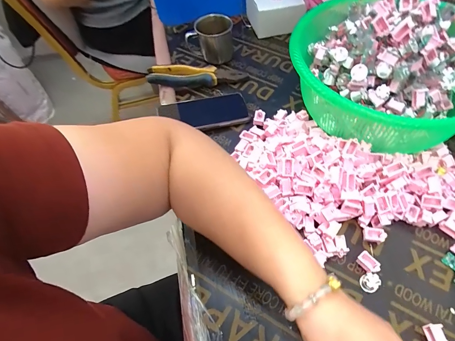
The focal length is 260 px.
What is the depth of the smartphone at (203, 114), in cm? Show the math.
Opposite edges: (159, 115), (245, 102)
Real size across the line of sight ≈ 16.1 cm
Apparent size = √((245 − 159)² + (115 − 102)²) = 87 px
Distance = focal length × real size ÷ apparent size = 260 × 16.1 ÷ 87 = 48.1 cm
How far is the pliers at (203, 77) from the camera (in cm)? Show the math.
Opposite edges: (145, 77), (248, 77)
Real size across the line of sight ≈ 21.0 cm
Apparent size = 248 − 145 = 103 px
Distance = focal length × real size ÷ apparent size = 260 × 21.0 ÷ 103 = 53.0 cm
